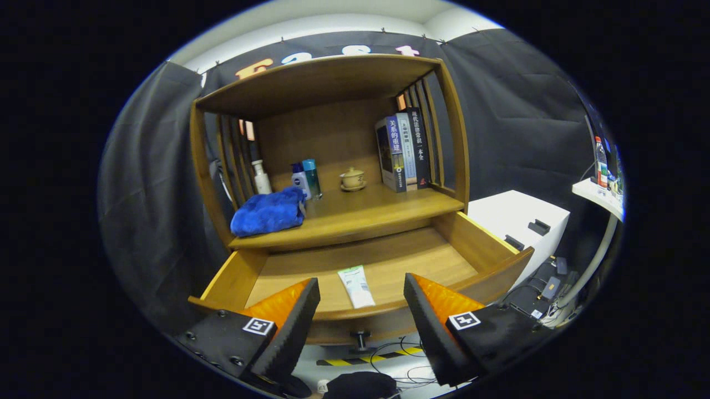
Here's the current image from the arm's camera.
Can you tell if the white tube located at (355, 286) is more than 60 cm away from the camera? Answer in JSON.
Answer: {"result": false}
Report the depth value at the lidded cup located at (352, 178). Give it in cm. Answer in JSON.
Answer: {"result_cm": 59.0}
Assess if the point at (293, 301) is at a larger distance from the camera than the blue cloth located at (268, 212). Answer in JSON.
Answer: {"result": false}
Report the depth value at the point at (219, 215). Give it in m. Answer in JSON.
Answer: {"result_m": 0.326}
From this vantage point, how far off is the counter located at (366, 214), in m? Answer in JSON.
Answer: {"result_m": 0.410}
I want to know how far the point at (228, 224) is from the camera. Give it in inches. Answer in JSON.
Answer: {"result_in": 13.9}
